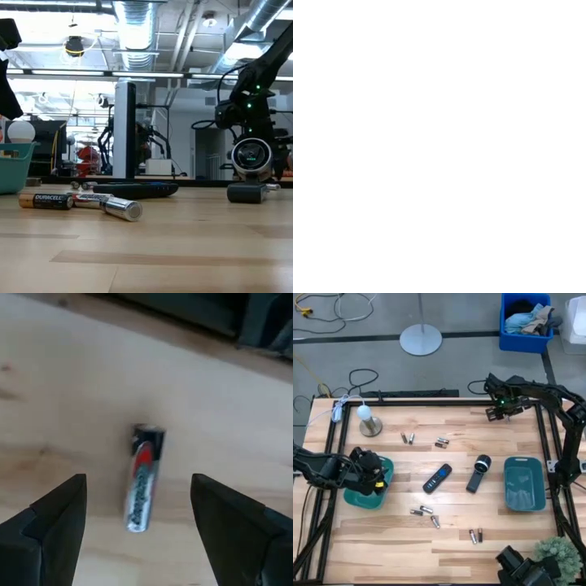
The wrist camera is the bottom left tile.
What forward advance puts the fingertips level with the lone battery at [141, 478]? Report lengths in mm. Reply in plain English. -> Around 11 mm forward.
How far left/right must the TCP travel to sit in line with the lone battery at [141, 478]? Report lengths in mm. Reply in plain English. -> About 2 mm to the right, I think.
